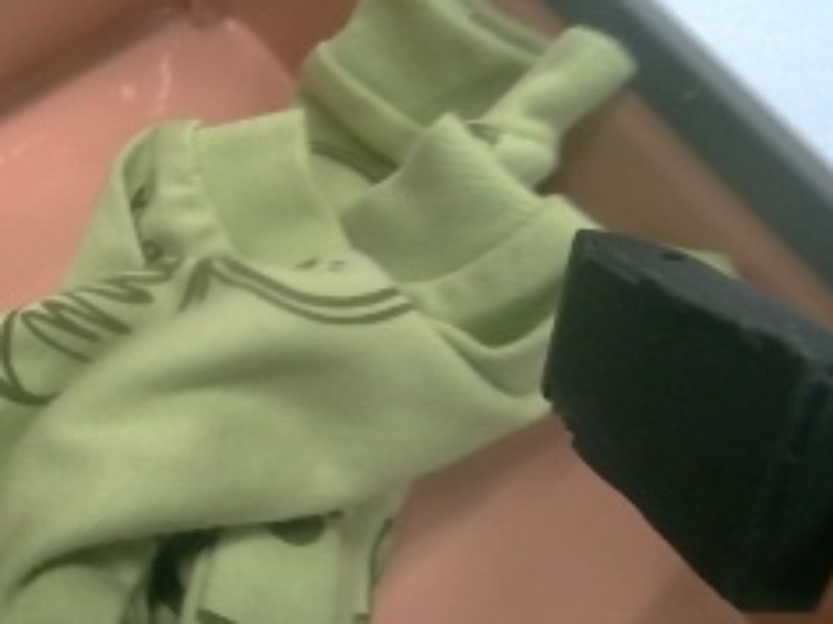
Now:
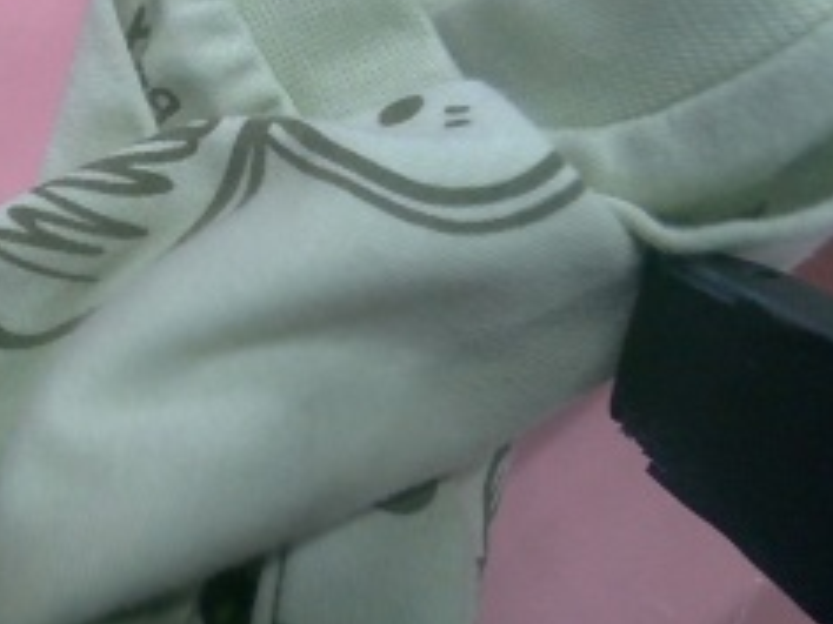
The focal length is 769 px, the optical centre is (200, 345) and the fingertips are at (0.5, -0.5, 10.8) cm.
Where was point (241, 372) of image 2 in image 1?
[179, 406]
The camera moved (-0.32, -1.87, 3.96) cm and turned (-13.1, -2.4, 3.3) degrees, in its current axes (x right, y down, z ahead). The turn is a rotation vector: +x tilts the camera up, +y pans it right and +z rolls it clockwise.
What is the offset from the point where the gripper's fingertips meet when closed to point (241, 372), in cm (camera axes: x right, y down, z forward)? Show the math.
Same point in image 1: (179, 406)
Lens distortion: small
With the camera's turn undone = (179, 406) rotated by (13.1, 2.4, -3.3) degrees = (210, 229)
Parallax in y = 229 - 372 = -143 px
Pixels from centre = 229 - 345 = -116 px
Depth = (focal length * move down - pixels from centre * move ahead) / parallax = (769 * (-1.87) - (-116) * 3.96) / (-143) = (-1438.03 - (-459.36)) / (-143) = -978.67 / (-143) = 6.8 cm
Right of the camera = (x - centre x) * depth / focal length = (241 - 200) * 6.8 / 769 = 0.4 cm
Down from the camera = (y - centre y) * depth / focal length = (372 - 345) * 6.8 / 769 = 0.2 cm
From the fingertips = (right, down, depth) - fingertips = (0.4, 0.2, 6.8) - (0.5, -0.5, 10.8) = (-0.1, 0.7, -4.0) cm
Would closing now pinch that exact spot? maybe
